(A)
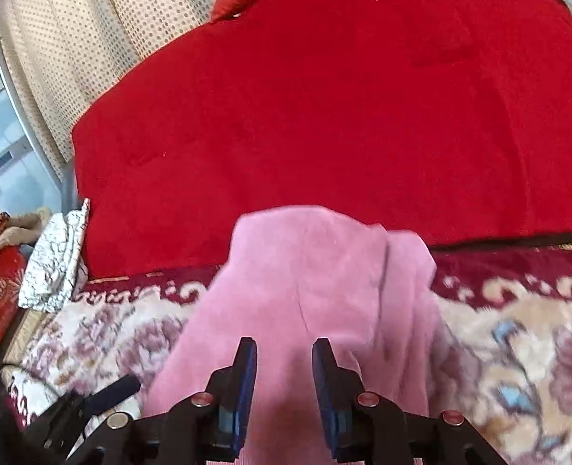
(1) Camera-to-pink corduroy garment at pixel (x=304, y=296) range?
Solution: approx. 21.3 cm
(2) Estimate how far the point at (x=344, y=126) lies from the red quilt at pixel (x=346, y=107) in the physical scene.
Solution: approx. 3.1 cm
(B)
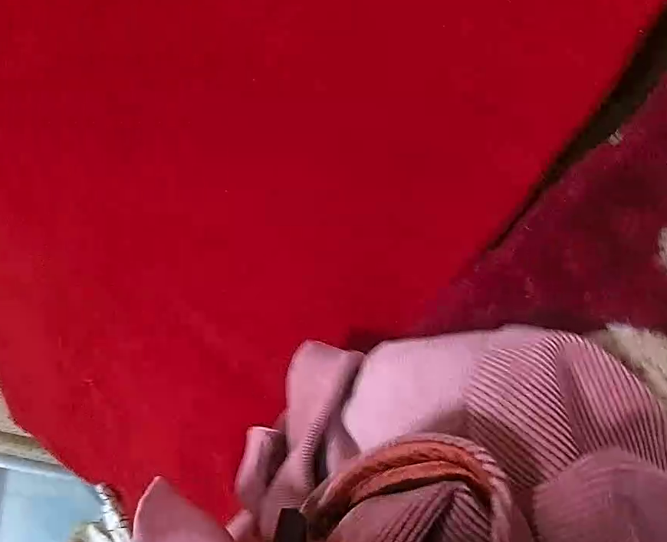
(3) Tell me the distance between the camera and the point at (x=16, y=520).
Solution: approx. 97.8 cm
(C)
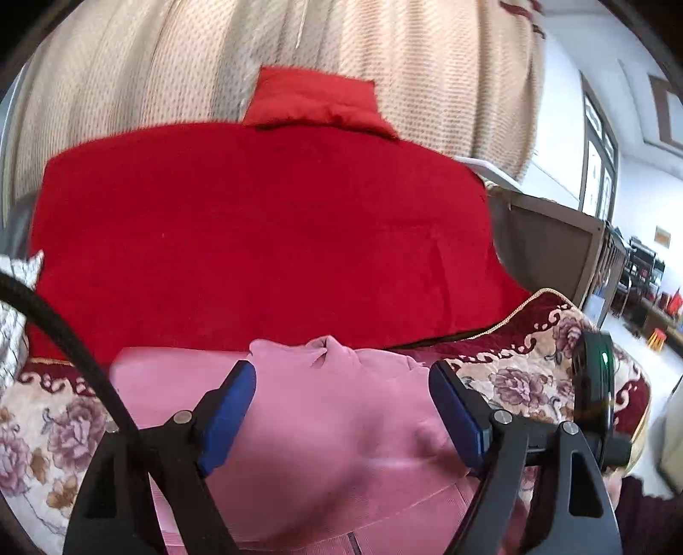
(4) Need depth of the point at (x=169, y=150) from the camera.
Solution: approx. 44.4 cm
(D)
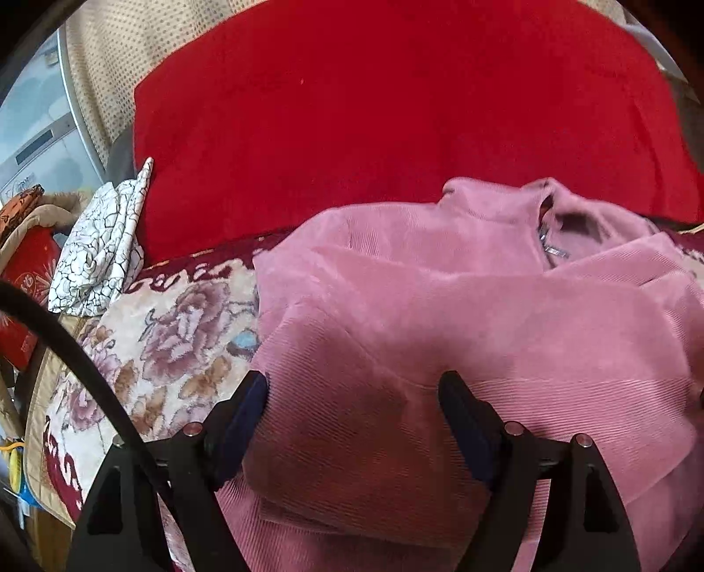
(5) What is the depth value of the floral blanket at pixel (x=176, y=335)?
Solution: approx. 24.0 cm
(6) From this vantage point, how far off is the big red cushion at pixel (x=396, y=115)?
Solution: approx. 29.6 cm
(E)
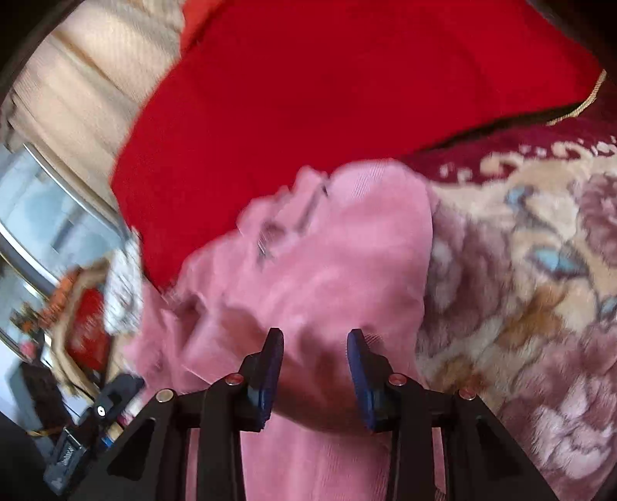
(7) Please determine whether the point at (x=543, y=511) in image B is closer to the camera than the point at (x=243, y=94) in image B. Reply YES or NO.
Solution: YES
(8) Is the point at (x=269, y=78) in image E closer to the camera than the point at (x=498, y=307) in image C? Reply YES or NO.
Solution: YES
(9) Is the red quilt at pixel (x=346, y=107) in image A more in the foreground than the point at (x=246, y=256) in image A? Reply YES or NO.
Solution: NO
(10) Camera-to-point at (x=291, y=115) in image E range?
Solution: approx. 34.1 cm
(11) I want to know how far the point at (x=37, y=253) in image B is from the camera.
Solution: approx. 41.0 cm
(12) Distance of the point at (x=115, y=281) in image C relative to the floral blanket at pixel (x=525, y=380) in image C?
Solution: approx. 83.1 cm
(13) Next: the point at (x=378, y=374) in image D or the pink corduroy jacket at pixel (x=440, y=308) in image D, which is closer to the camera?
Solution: the point at (x=378, y=374) in image D
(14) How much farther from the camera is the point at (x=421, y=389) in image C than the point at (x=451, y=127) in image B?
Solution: 12.2 cm
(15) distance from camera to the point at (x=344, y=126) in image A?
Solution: approx. 39.1 cm
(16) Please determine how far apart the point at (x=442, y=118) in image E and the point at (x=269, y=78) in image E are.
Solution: approx. 30.3 cm
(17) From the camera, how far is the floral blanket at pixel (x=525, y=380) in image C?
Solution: approx. 39.6 cm
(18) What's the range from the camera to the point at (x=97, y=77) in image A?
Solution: approx. 74.5 cm
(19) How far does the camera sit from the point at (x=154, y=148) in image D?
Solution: approx. 39.7 cm
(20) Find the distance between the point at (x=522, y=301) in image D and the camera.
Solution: approx. 13.3 cm
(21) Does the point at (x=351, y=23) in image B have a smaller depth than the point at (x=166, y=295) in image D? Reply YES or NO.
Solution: YES
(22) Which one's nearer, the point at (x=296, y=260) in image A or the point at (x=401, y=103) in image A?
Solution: the point at (x=296, y=260) in image A
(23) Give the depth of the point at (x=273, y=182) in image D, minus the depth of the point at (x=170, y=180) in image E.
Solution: -15.9 cm
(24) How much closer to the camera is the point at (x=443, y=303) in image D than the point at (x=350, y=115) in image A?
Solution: 23.0 cm
